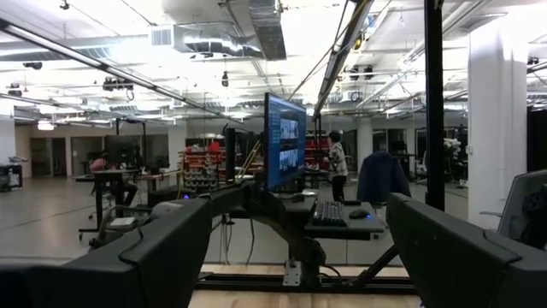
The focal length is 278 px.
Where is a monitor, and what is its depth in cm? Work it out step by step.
Pixel: (284, 141)
Endpoints: (284, 183), (285, 100)
Apparent size = √((285 - 284)² + (183 - 100)²) = 83 px
Actual size ≈ 41.8 cm
Depth = focal length × actual size / apparent size = 278 × 41.8 / 83 = 140.0 cm
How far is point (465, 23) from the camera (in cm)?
366.0
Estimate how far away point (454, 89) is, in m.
5.179
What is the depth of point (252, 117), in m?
5.836
